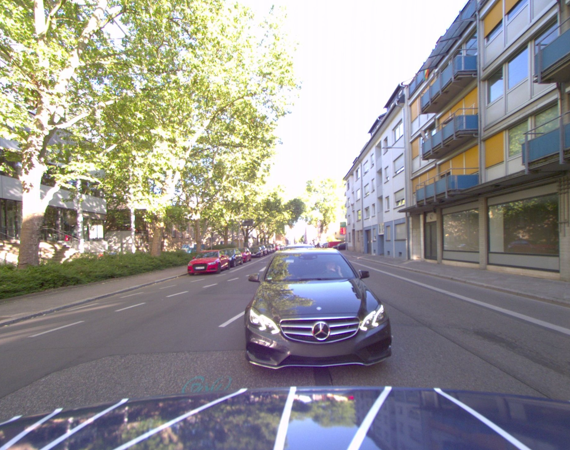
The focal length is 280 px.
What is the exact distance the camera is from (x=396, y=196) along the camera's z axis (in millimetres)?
24297

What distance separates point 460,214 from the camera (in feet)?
50.2

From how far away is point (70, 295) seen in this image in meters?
10.2

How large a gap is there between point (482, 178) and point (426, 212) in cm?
602

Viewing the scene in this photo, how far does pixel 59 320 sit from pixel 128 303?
198 centimetres

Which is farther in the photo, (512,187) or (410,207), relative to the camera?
(410,207)

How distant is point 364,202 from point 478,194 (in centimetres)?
2340

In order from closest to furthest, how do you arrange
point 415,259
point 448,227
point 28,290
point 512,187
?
1. point 28,290
2. point 512,187
3. point 448,227
4. point 415,259

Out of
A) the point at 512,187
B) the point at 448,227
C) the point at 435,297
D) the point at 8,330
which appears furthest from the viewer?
the point at 448,227

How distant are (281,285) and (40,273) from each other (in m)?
9.83

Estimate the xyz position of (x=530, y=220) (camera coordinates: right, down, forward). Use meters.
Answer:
(14.67, -0.22, 16.31)

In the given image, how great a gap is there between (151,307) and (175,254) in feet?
51.5

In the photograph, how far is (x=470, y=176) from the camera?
42.5 feet

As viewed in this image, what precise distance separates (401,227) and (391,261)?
353cm

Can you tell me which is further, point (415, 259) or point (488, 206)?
point (415, 259)

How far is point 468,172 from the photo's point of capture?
14.1m

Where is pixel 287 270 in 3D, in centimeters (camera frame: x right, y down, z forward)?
(5, 82, 497)

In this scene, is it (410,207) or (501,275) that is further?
(410,207)

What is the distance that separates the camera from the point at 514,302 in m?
7.36

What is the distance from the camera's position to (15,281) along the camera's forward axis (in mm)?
9246

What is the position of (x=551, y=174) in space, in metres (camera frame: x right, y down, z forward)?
(8.32, -1.56, 8.60)

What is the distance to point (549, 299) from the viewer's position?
7075 millimetres

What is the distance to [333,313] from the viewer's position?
3308 mm
